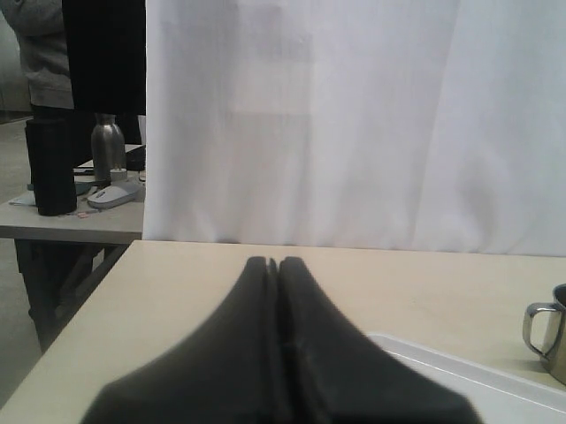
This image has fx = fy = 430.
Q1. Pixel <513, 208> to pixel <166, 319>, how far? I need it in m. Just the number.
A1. 0.529

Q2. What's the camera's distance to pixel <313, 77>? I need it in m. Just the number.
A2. 0.620

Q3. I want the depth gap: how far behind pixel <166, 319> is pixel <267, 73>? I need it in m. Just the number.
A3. 0.107

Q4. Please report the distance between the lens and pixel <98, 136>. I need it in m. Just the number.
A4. 1.044

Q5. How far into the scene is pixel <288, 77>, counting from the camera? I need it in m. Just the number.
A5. 0.622

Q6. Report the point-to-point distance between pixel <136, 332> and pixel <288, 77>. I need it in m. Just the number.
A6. 0.387

